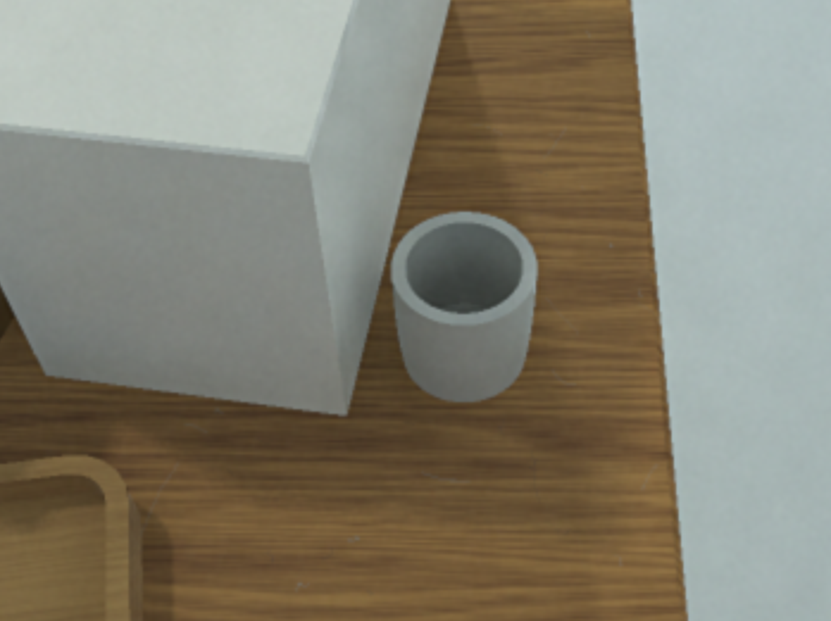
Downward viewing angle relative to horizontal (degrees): 52 degrees
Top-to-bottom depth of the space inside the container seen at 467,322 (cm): 3cm
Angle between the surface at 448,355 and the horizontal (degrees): 89 degrees
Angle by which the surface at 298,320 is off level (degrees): 90 degrees
